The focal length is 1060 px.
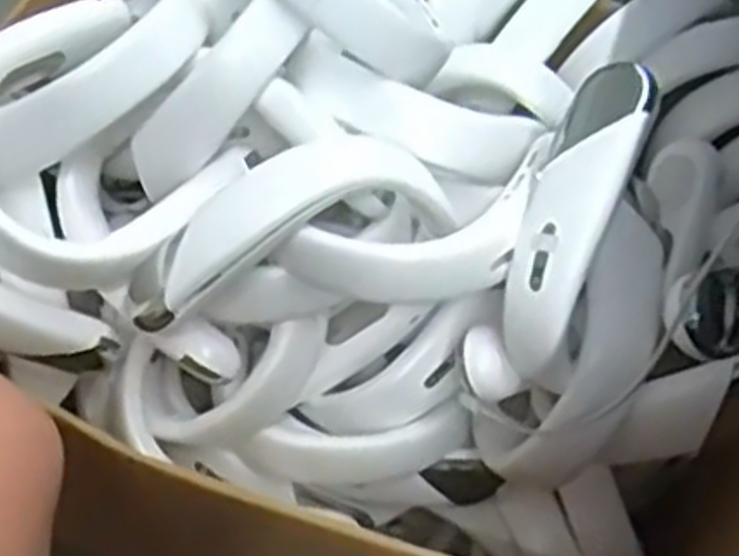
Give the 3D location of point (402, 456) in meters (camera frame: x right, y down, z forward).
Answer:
(0.023, 0.129, 0.778)

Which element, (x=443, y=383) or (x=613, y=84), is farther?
(x=443, y=383)

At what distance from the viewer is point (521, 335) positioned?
67.7 cm

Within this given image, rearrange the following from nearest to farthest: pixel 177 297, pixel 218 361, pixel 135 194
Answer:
pixel 177 297 → pixel 218 361 → pixel 135 194

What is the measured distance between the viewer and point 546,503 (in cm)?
83.6

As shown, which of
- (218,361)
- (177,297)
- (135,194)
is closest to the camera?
(177,297)

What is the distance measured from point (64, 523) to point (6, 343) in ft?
0.426

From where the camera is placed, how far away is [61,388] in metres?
0.769

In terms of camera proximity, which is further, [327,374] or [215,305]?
[327,374]

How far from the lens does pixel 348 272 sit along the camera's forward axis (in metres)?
0.668

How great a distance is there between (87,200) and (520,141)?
32.0 centimetres

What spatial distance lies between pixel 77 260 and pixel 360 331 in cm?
21.7

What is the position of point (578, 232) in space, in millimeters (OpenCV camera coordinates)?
(126, -28, 654)

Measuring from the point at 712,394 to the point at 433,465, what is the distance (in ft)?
0.694

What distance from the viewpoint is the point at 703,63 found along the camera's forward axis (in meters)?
0.821

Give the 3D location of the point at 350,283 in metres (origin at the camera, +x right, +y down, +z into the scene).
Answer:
(-0.012, 0.003, 0.674)

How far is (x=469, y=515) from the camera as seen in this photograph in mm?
845

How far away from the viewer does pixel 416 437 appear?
777 mm

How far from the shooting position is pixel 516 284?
669 mm

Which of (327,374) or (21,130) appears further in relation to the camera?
(327,374)

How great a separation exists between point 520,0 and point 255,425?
0.389 metres

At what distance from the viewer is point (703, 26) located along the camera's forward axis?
83.2cm

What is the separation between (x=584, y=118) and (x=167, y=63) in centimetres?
27.2
